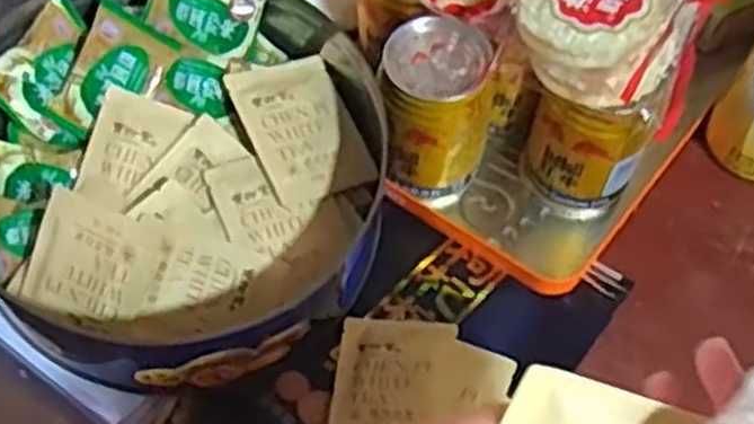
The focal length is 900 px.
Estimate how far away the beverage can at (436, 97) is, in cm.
49.7
